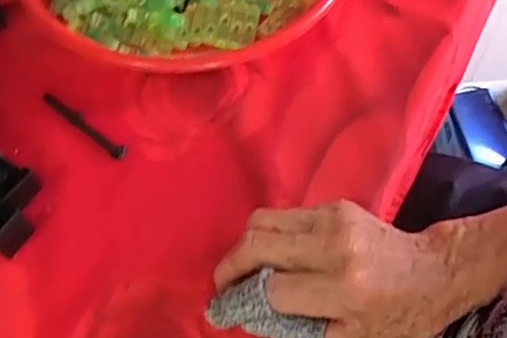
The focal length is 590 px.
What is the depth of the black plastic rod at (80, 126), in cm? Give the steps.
Edges: (43, 96), (124, 156)
Real size ≈ 6.9 cm
Apparent size = √((124 - 43)² + (156 - 96)²) = 101 px
Depth = focal length × real size / apparent size = 590 × 6.9 / 101 = 40.3 cm
